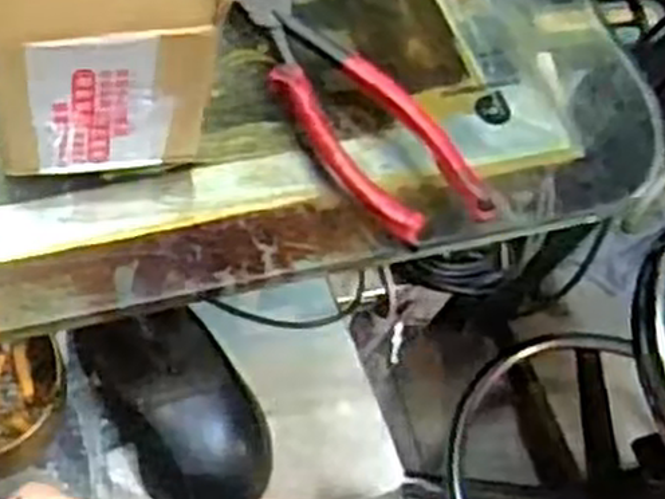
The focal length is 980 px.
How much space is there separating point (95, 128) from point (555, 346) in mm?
861

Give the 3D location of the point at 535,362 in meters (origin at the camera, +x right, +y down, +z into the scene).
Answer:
(0.204, 0.118, 1.202)

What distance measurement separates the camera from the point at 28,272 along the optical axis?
373mm

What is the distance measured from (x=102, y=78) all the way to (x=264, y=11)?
115mm

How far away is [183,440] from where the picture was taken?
455 millimetres

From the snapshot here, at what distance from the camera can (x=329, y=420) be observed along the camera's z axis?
504 millimetres

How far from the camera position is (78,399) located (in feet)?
1.547

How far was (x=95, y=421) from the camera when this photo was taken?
470 millimetres

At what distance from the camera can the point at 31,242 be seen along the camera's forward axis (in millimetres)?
383

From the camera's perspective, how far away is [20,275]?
1.222 ft

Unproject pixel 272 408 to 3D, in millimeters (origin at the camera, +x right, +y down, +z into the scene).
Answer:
(-33, 77, 504)

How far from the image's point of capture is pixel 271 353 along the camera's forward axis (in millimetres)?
514

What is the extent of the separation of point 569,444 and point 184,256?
2.770 ft

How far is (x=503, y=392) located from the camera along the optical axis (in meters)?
1.231

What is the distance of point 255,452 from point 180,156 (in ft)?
0.505

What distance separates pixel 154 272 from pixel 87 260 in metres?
0.027

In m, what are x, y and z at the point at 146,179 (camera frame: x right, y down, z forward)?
(-0.078, -0.029, 0.410)
